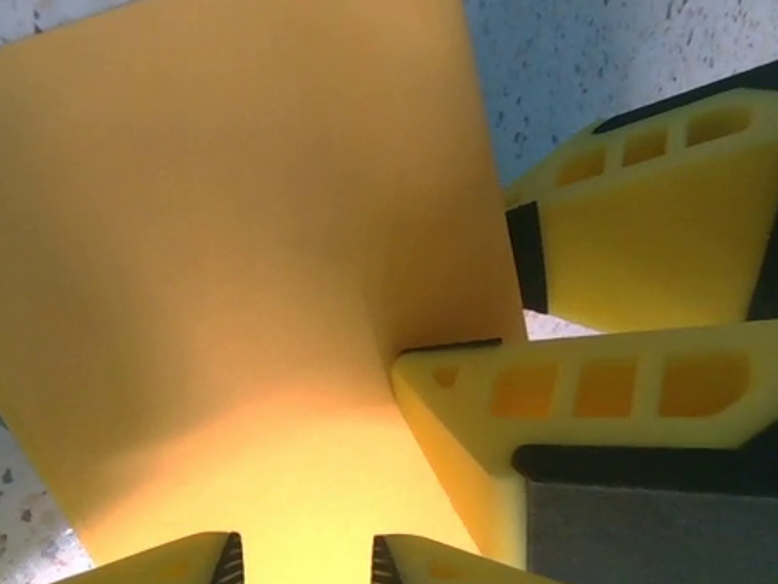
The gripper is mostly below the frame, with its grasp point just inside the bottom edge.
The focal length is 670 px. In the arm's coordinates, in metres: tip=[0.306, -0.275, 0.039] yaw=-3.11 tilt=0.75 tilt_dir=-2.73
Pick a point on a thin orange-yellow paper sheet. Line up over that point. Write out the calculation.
Thin orange-yellow paper sheet: at (178, 212)
Spot straight below the gripper: (202, 496)
Offset right in the picture ≈ -0.003 m
Offset up in the picture ≈ 0.048 m
Picture right, in the arm's axes = (cos(yaw), sin(yaw)) = (cos(-3.11), sin(-3.11)) = (-1.000, -0.032)
Picture up, in the arm's axes = (-sin(yaw), cos(yaw)) = (0.032, -1.000)
Move = offset right × picture right + offset up × picture up = -0.003 × (-1.000, -0.032) + 0.048 × (0.032, -1.000) = (0.005, -0.048) m
Target = tip + move = (0.306, -0.275) + (0.005, -0.048) = (0.311, -0.323) m
Length of the move = √(0.005² + (-0.048)²) = 0.048 m
Lined up before moving (within 0.02 m)? 0.048 ≥ 0.02, so no
